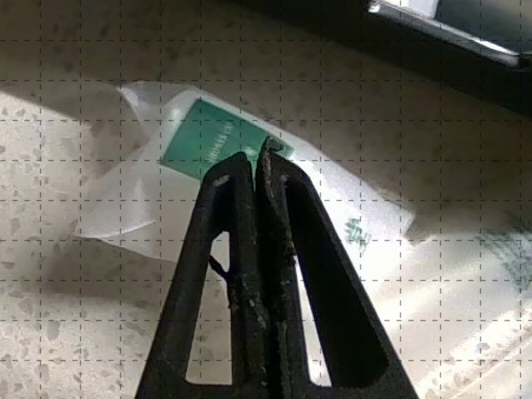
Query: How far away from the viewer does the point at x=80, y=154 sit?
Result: 189 millimeters
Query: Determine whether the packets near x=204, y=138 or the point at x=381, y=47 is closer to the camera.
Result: the packets near x=204, y=138
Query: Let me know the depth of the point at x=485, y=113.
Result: 214 millimeters
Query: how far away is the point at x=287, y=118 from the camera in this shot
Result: 202 millimeters
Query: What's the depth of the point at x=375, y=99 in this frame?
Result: 208 millimeters
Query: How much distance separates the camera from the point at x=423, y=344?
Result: 200 millimeters
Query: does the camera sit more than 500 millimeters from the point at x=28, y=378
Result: no
